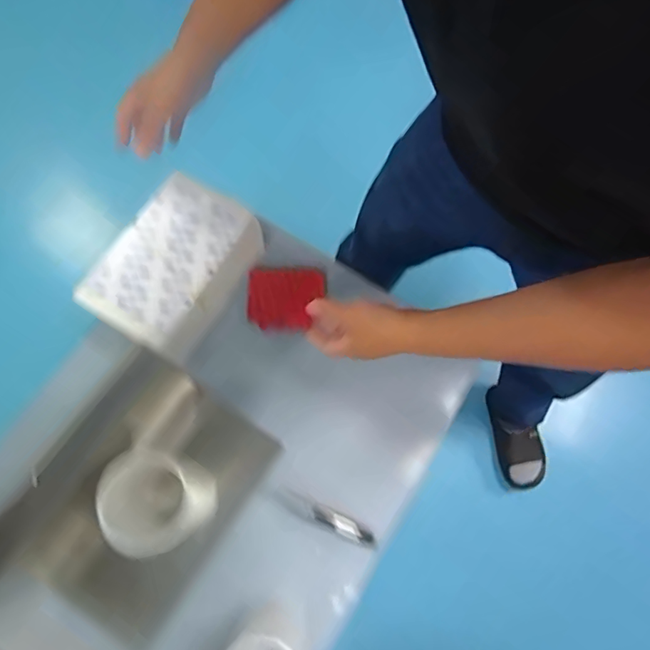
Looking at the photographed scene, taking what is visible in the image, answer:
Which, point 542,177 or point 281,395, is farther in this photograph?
point 281,395

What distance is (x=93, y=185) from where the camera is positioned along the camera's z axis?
227.5 centimetres

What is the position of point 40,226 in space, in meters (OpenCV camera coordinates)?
(-1.202, -0.417, 2.093)

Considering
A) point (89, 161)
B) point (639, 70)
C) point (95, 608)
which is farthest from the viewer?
point (89, 161)

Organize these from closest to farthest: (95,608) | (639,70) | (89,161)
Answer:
(639,70) < (95,608) < (89,161)

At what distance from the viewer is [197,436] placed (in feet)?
2.251

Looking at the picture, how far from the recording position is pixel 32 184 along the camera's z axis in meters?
2.061

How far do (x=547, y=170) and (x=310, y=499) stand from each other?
18.53 inches

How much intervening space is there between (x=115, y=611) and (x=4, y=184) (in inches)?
76.84

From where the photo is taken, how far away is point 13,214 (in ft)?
6.626

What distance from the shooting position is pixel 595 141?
36.7 centimetres

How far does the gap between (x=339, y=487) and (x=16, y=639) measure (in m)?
0.400

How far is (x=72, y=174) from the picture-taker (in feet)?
7.271

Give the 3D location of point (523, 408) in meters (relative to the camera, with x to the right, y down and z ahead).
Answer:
(0.467, 0.197, 1.167)

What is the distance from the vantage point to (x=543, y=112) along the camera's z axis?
38.6 cm

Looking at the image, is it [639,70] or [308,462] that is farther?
[308,462]

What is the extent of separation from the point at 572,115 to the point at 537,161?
3.9 centimetres

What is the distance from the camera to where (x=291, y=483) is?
2.123ft

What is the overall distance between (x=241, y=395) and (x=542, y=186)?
1.511 ft

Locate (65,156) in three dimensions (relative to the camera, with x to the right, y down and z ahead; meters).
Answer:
(-1.148, -0.745, 2.190)

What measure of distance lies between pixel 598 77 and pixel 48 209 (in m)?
2.249

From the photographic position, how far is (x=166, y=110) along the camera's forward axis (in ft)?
1.843
